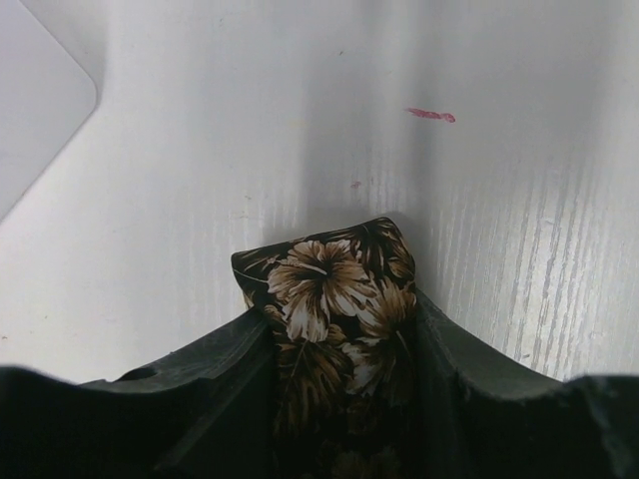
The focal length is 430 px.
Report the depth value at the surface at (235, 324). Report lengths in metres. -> 0.107 metres.
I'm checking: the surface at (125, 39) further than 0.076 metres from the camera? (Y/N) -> Y.
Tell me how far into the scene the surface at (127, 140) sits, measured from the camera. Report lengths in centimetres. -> 16.7 centimetres.
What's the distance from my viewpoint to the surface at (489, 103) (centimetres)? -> 13.6 centimetres.
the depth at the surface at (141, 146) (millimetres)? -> 166 millimetres.
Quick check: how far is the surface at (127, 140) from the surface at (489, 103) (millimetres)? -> 129 millimetres.
